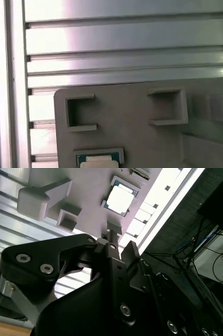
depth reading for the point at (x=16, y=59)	31.9cm
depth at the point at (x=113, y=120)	31.5cm
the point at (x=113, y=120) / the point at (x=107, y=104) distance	2.0cm
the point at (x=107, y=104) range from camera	31.6cm
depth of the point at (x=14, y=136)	31.4cm
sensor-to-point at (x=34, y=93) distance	32.1cm
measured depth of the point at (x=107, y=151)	29.9cm
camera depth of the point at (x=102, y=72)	32.6cm
